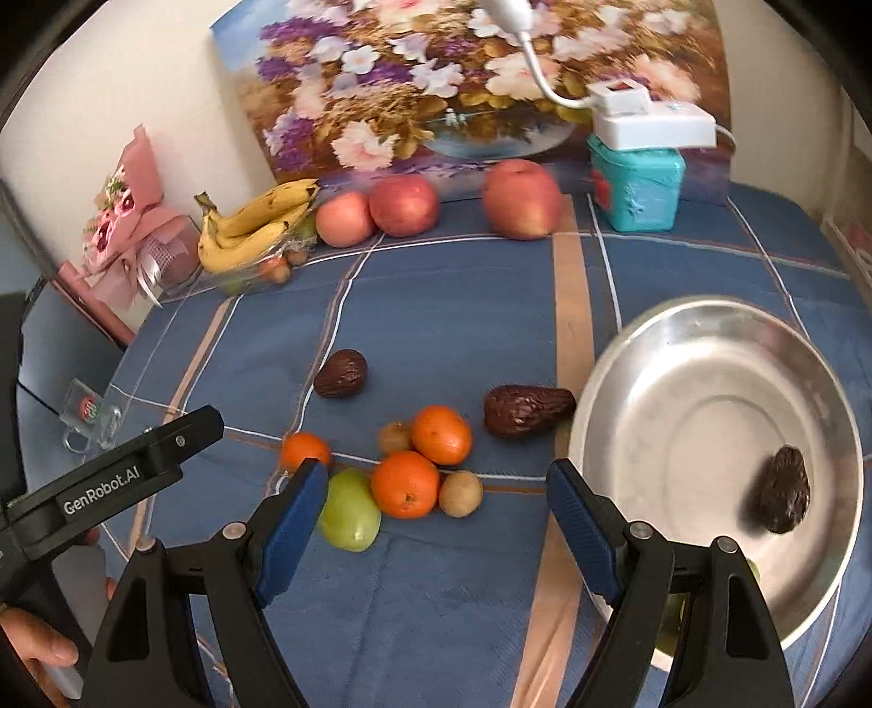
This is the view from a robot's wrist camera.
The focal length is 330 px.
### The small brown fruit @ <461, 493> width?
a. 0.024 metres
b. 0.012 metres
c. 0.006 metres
a. 0.024 metres

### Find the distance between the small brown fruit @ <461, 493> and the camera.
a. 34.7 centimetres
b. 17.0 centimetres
b. 17.0 centimetres

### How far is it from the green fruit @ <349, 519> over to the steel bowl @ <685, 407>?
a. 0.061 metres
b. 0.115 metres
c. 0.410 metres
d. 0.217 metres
d. 0.217 metres

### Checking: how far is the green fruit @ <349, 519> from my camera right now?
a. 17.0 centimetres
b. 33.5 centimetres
a. 17.0 centimetres

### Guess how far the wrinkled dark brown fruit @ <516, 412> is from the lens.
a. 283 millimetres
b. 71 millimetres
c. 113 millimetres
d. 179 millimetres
d. 179 millimetres

